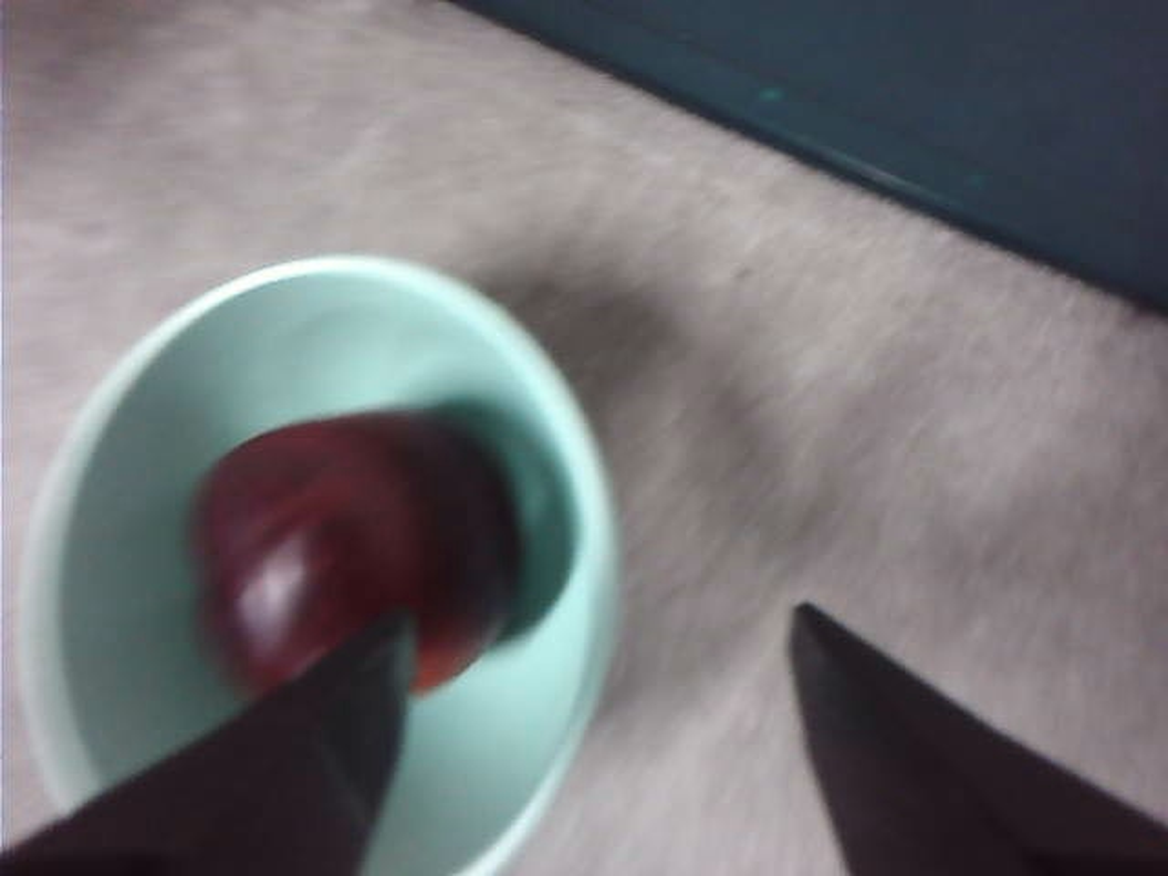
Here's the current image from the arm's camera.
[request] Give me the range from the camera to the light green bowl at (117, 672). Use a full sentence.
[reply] Judging by eye, the light green bowl at (117, 672) is 17.4 cm from the camera.
